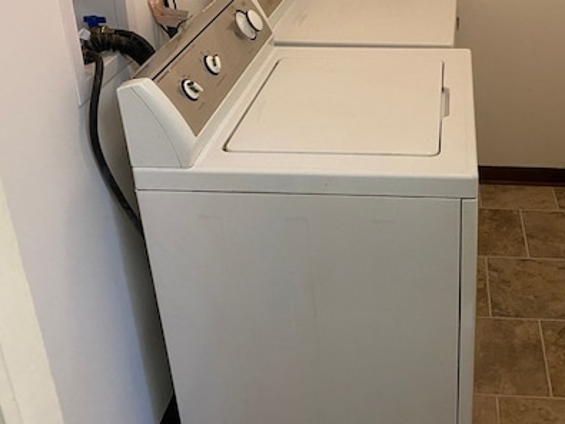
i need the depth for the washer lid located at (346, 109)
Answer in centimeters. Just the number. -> 227.8
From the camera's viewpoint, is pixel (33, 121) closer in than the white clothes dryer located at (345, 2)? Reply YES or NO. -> YES
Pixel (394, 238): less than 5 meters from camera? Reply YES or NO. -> YES
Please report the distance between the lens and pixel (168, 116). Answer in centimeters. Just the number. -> 203.3
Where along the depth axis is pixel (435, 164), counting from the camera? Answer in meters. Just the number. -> 2.067
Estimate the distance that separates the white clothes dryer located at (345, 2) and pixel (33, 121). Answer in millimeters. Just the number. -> 1281
